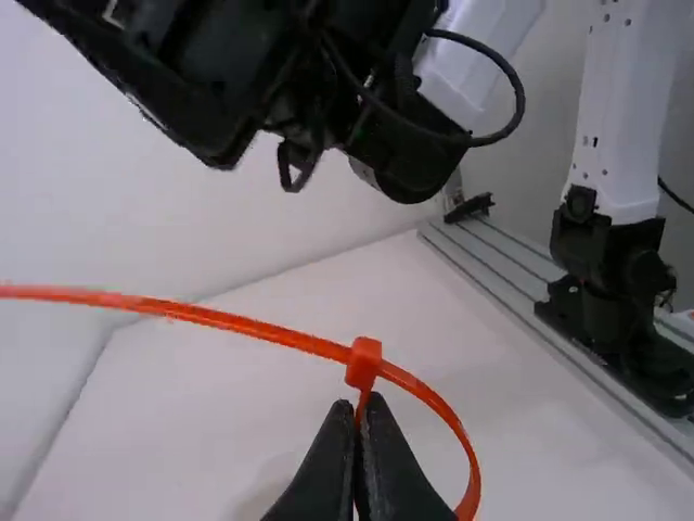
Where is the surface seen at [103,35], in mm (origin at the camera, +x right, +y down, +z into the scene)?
(-80, -73, 133)

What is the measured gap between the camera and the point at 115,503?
1.550 ft

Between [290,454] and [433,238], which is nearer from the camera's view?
[290,454]

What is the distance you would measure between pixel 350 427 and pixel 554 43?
990 millimetres

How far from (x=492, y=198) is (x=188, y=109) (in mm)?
883

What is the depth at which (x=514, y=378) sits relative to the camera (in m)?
0.492

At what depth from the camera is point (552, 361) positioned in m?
0.499

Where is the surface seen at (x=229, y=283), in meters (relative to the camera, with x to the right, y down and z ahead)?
(-0.277, 0.042, 0.923)

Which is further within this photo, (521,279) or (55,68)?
(55,68)

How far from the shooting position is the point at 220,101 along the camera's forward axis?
0.553 ft

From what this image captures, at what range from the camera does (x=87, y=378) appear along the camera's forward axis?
0.746 metres

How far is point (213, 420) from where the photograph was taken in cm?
55.7

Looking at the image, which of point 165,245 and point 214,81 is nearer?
point 214,81

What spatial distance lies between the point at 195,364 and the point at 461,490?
0.473 metres

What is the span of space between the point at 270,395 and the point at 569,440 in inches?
14.28

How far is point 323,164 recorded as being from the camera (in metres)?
0.870

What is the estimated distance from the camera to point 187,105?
0.524 feet
